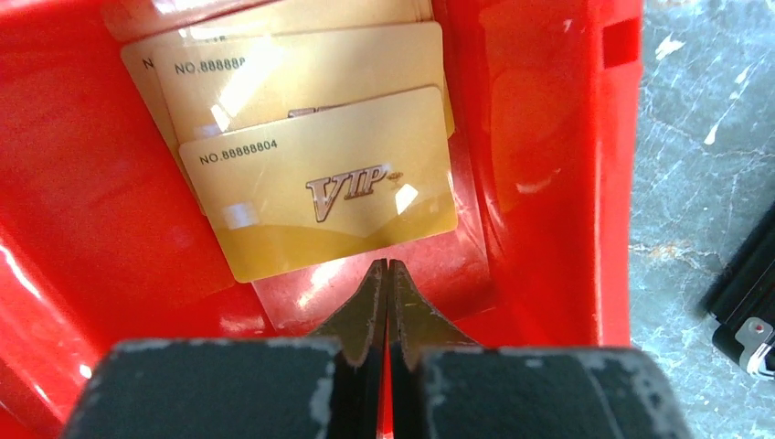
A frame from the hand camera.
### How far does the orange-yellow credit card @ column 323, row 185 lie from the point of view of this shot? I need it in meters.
The camera is 0.134 meters from the orange-yellow credit card @ column 323, row 185.

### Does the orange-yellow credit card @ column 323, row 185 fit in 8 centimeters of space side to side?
Yes.

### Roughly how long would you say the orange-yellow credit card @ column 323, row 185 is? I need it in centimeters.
It's about 8.4 centimeters long.

